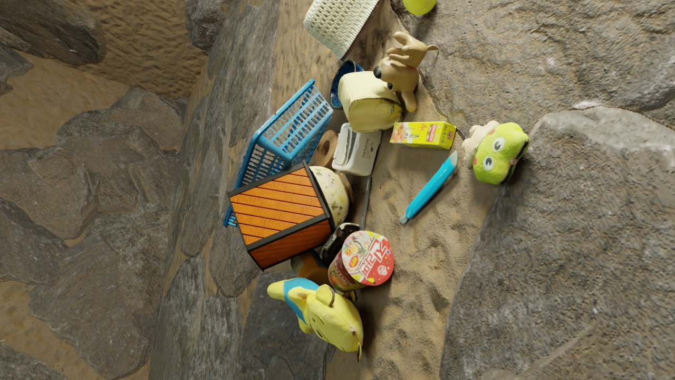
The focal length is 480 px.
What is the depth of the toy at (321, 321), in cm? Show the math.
Opposite edges: (267, 286), (363, 336)
Physical size ≈ 20.2 cm
Apparent size = sqrt((363 - 267)^2 + (336 - 286)^2) = 108 px
Distance from the camera = focal length * physical size / apparent size = 480 * 20.2 / 108 = 89.8 cm
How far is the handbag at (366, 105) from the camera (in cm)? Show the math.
Opposite edges: (340, 101), (399, 102)
Physical size ≈ 11.8 cm
Apparent size = sqrt((399 - 340)^2 + (102 - 101)^2) = 59 px
Distance from the camera = focal length * physical size / apparent size = 480 * 11.8 / 59 = 96.0 cm
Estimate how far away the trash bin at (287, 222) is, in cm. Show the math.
Opposite edges: (241, 234), (325, 199)
Physical size ≈ 19.3 cm
Apparent size = sqrt((325 - 241)^2 + (234 - 199)^2) = 91 px
Distance from the camera = focal length * physical size / apparent size = 480 * 19.3 / 91 = 101.8 cm
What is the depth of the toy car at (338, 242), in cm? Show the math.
Opposite edges: (354, 223), (321, 260)
Physical size ≈ 10.2 cm
Apparent size = sqrt((354 - 321)^2 + (260 - 223)^2) = 50 px
Distance from the camera = focal length * physical size / apparent size = 480 * 10.2 / 50 = 97.9 cm
